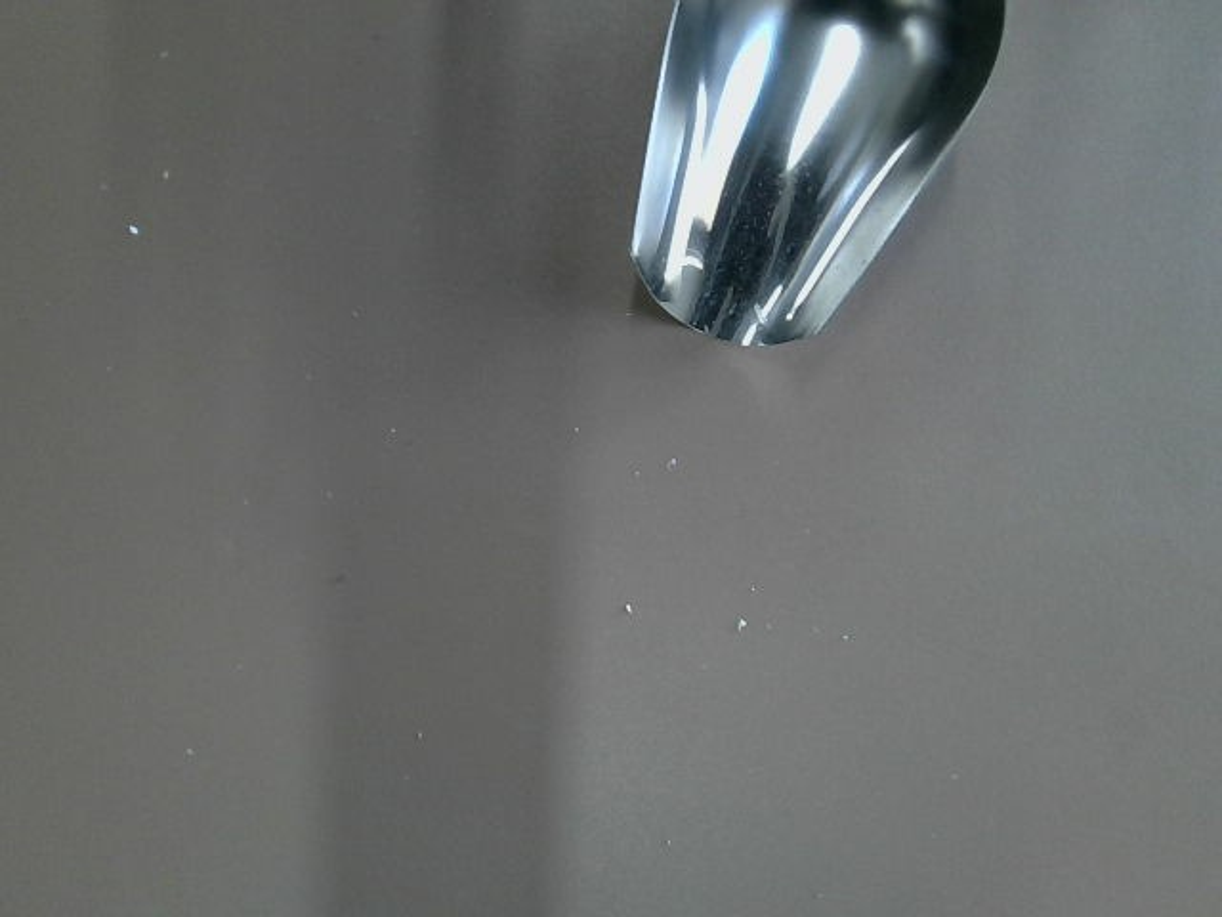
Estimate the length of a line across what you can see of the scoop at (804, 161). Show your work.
Actual size ~ 8.7 cm
Edges: (649, 135), (924, 181)
Size in pixels = sqrt((924 - 649)**2 + (181 - 135)**2) = 279 px
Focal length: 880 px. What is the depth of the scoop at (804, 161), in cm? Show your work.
Distance = focal length * actual size / size in pixels = 880 * 8.7 / 279 = 27.4 cm
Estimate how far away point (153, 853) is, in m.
0.337
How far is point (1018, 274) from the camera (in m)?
0.299
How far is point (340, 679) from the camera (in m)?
0.327
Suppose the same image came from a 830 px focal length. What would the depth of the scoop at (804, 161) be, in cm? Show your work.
Distance = focal length * actual size / size in pixels = 830 * 8.7 / 279 = 25.9 cm
